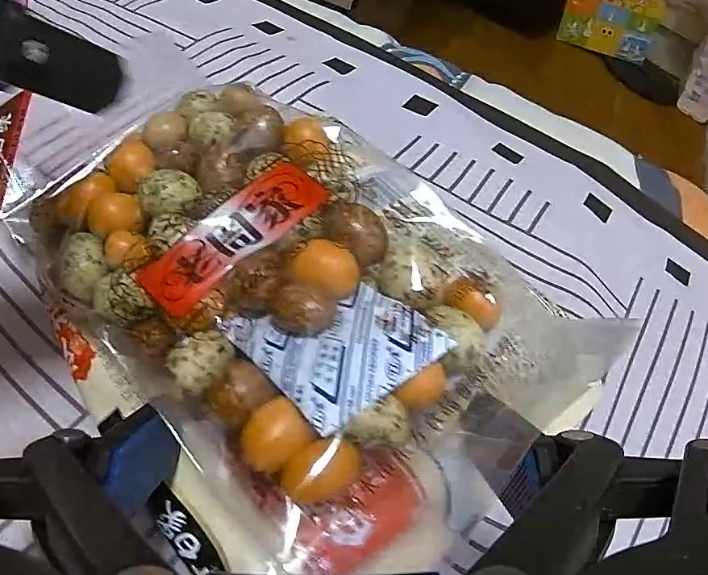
(1) Estimate depth: the spot at <432, 177>. [m]
Solution: Around 0.277 m.
(2) what is distance of the spot at <467, 252> to the camera
[m]
Solution: Around 0.164 m.
(3) Need depth of the spot at <410, 510> from the camera. [m]
Solution: That's 0.140 m.
(4) i need the depth for the spot at <6, 348>
[m]
Solution: Approximately 0.179 m.
(5) Can you tell how far the spot at <133, 18> is from the camera, in m?
Solution: 0.319 m.
(6) Checking: how far is the spot at <582, 66> from my camera right now, in m?
Solution: Maybe 1.322 m.
(7) For this image, determine the depth of the spot at <23, 437>. [m]
Solution: That's 0.161 m.
(8) distance from the spot at <582, 66> to the spot at <23, 437>, in m?
Solution: I'd say 1.455 m.
